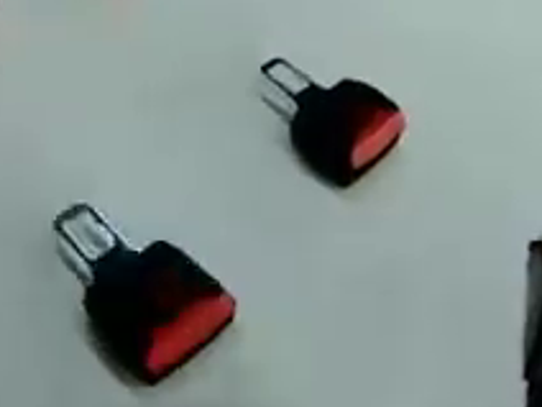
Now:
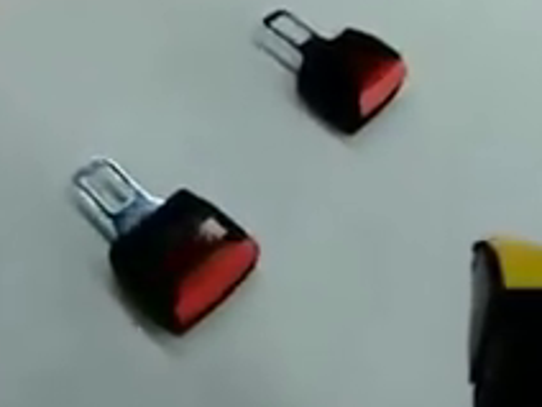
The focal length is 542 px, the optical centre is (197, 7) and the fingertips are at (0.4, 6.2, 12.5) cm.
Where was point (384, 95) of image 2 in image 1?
[380, 148]
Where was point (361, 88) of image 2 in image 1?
[356, 139]
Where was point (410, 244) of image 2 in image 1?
[401, 295]
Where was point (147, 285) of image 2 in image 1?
[119, 333]
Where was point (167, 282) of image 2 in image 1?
[140, 332]
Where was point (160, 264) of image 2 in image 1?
[134, 313]
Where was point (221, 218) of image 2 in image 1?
[197, 271]
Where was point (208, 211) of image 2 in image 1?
[185, 263]
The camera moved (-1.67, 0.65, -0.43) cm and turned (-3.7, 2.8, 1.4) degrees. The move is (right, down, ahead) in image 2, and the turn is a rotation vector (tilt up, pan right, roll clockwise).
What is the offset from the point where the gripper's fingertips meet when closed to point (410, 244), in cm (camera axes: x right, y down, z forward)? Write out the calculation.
Same point in image 1: (401, 295)
Lens distortion: too large to triangulate
Depth ≈ 22.9 cm
Right of the camera ≈ 10.3 cm
Down from the camera ≈ 11.4 cm
From the fingertips = (right, down, depth) − fingertips = (10.3, 11.4, 22.9) − (0.4, 6.2, 12.5) = (9.9, 5.2, 10.4) cm
If I closed now, would that point be between the fingertips? no
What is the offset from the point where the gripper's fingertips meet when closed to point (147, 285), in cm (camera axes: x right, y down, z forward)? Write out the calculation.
Same point in image 1: (119, 333)
Lens distortion: too large to triangulate
Depth ≈ 19.3 cm
Right of the camera ≈ -2.0 cm
Down from the camera ≈ 10.9 cm
From the fingertips = (right, down, depth) − fingertips = (-2.0, 10.9, 19.3) − (0.4, 6.2, 12.5) = (-2.4, 4.7, 6.8) cm
If I closed now, would that point be between the fingertips? no
